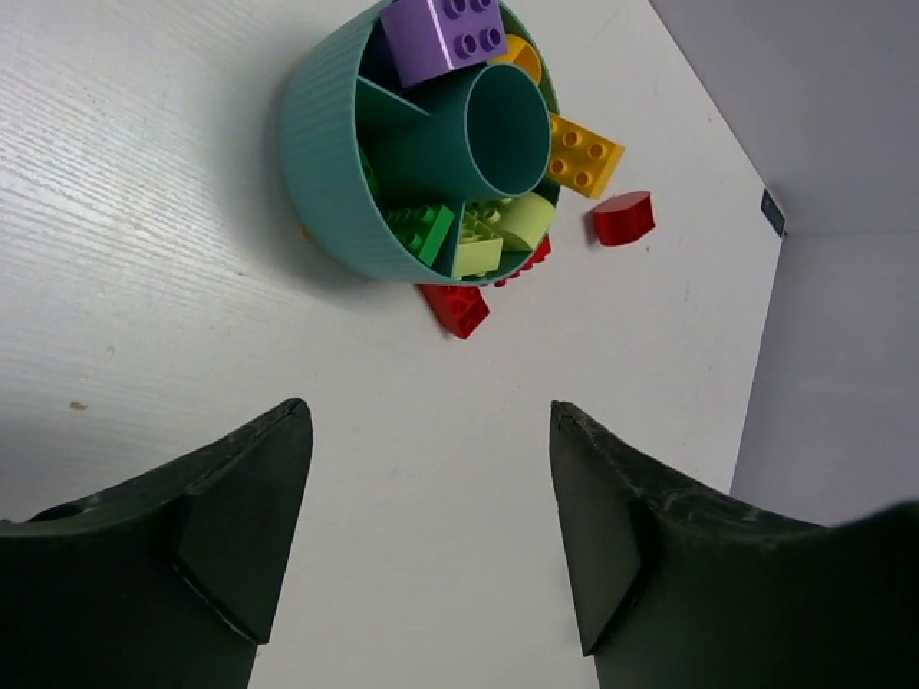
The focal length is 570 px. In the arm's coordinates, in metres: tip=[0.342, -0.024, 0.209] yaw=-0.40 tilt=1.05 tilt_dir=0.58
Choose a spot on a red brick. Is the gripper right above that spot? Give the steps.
Red brick: at (455, 307)
Going straight down, the gripper lands at: (174, 360)
Error right in the image ≈ 0.177 m
Error up in the image ≈ 0.026 m
Image right, in the arm's axes = (cos(yaw), sin(yaw)) = (cos(-0.40), sin(-0.40)) = (0.921, -0.389)
Image up, in the arm's axes = (-sin(yaw), cos(yaw)) = (0.389, 0.921)
Move = error right × image right + error up × image up = 0.177 × (0.921, -0.389) + 0.026 × (0.389, 0.921) = (0.173, -0.045) m
New position = tip + move = (0.342, -0.024) + (0.173, -0.045) = (0.515, -0.069) m
Length of the move = √(0.173² + (-0.045)²) = 0.179 m
Lined up (within 0.02 m)? 0.179 ≥ 0.02, so no
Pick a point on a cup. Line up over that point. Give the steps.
Cup: at (323, 158)
Going straight down, the gripper lands at: (174, 360)
Error right in the image ≈ 0.044 m
Error up in the image ≈ 0.094 m
Image right, in the arm's axes = (cos(yaw), sin(yaw)) = (cos(-0.40), sin(-0.40)) = (0.921, -0.389)
Image up, in the arm's axes = (-sin(yaw), cos(yaw)) = (0.389, 0.921)
Move = error right × image right + error up × image up = 0.044 × (0.921, -0.389) + 0.094 × (0.389, 0.921) = (0.077, 0.069) m
New position = tip + move = (0.342, -0.024) + (0.077, 0.069) = (0.419, 0.045) m
Length of the move = √(0.077² + 0.069²) = 0.103 m
Already lined up (within 0.02 m)? 0.103 ≥ 0.02, so no
